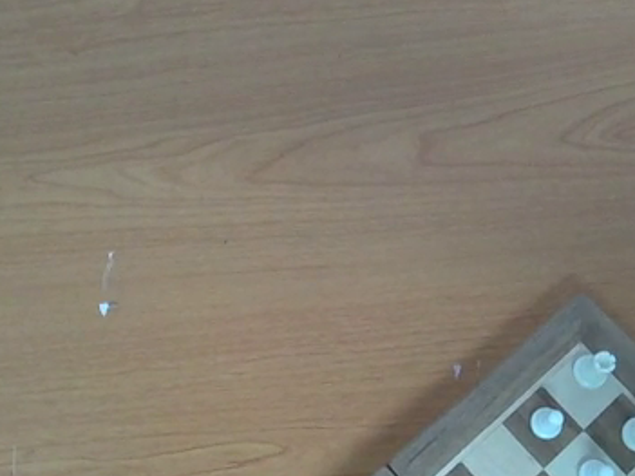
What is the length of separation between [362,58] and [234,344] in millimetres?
206

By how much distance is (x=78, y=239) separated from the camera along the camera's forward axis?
0.433m

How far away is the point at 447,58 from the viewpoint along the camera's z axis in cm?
47.0

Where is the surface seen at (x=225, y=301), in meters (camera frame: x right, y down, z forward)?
(-0.053, 0.037, 0.413)

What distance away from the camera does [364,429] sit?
0.381 m

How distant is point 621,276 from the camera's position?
40.6 centimetres

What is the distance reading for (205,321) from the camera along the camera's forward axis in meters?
0.410

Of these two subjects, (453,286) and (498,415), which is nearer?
(498,415)

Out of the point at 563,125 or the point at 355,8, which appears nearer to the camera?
the point at 563,125

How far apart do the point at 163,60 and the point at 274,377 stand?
22.5 centimetres

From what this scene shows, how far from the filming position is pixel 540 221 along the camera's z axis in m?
0.422

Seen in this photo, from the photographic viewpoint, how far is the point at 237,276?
1.375ft

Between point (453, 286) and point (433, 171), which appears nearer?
point (453, 286)

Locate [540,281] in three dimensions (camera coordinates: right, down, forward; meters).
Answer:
(0.131, 0.025, 0.408)

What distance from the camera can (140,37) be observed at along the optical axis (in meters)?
0.489

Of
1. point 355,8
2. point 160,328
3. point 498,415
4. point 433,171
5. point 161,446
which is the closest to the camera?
point 498,415

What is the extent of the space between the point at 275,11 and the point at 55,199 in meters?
0.191

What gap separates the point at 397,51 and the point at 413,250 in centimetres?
14.2

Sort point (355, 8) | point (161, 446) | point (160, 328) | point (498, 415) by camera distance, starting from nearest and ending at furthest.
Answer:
point (498, 415)
point (161, 446)
point (160, 328)
point (355, 8)

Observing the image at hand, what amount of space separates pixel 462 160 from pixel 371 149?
57 millimetres

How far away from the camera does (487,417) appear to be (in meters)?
0.356

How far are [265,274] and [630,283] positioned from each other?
215 millimetres

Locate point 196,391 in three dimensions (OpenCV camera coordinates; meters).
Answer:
(-0.067, 0.086, 0.394)
